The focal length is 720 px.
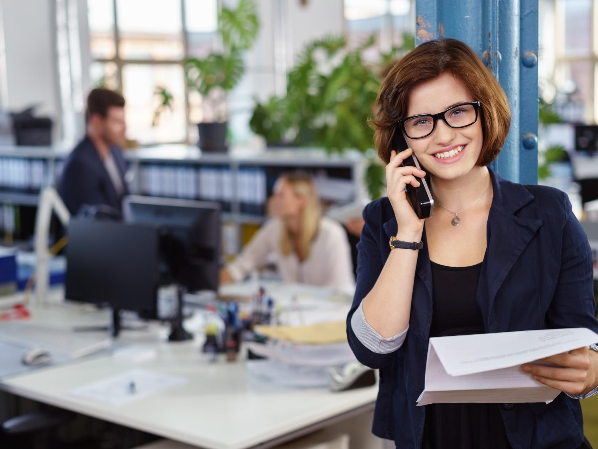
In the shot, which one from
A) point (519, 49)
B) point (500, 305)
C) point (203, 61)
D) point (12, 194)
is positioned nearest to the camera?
point (500, 305)

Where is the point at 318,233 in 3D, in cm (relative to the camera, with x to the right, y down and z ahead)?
(10, 5, 357)

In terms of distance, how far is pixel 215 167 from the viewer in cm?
473

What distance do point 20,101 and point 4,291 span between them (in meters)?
3.53

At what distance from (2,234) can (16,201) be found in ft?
1.28

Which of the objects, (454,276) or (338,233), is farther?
(338,233)

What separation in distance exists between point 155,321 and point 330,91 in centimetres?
180

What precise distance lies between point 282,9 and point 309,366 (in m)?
6.00

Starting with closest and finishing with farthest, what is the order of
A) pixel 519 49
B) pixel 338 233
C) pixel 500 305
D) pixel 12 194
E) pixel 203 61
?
pixel 500 305, pixel 519 49, pixel 338 233, pixel 203 61, pixel 12 194

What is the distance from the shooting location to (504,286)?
3.83 feet

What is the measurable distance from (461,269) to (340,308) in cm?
169

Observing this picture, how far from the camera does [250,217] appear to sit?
4615 mm

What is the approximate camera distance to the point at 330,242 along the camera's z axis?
3528 millimetres

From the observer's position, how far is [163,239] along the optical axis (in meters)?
2.92

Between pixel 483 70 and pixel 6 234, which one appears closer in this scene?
pixel 483 70

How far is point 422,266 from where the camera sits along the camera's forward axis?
1226 mm

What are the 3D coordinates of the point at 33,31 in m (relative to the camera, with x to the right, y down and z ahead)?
(-2.37, -1.72, 6.47)

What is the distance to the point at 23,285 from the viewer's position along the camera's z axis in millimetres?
3623

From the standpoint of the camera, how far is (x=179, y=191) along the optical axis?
4934 millimetres

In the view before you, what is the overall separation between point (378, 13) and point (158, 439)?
682 cm

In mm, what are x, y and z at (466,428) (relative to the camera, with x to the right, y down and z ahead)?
(286, 348, 1234)

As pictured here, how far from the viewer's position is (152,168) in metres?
5.08

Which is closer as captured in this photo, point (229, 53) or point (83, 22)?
point (229, 53)
